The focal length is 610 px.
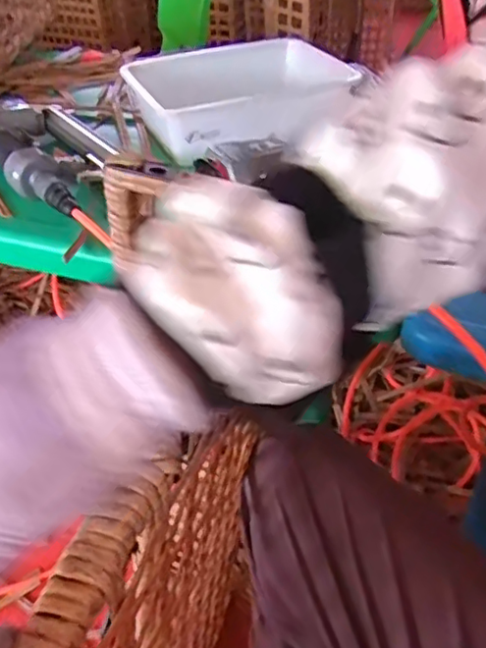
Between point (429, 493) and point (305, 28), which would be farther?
point (305, 28)

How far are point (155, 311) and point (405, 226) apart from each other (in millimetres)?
81

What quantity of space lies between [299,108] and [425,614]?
0.59 metres

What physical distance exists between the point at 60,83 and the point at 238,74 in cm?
33.3

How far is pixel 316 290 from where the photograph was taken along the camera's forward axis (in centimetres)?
18.4

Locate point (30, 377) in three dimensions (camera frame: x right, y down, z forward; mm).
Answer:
(-57, 14, 163)

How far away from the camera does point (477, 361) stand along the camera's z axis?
469 mm

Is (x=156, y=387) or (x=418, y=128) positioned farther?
(x=418, y=128)

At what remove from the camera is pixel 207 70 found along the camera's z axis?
0.84 m

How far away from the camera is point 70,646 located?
0.19 metres

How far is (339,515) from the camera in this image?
0.47 meters

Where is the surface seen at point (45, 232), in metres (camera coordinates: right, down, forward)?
(-0.207, -0.096, 0.633)

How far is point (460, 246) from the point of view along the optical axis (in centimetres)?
20.2

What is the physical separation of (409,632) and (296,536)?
10.2 cm

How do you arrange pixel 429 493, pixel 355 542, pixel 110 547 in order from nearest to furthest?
pixel 110 547 < pixel 355 542 < pixel 429 493

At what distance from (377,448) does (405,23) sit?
7.503ft

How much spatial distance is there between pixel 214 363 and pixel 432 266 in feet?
0.29

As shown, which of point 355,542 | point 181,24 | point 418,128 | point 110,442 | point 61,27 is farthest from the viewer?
point 61,27

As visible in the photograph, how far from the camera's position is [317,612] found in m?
0.46

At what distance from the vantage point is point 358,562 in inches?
17.62

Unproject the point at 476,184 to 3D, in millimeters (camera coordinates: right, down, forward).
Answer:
(73, -44, 192)

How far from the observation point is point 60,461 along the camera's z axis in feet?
0.53

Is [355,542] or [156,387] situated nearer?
[156,387]
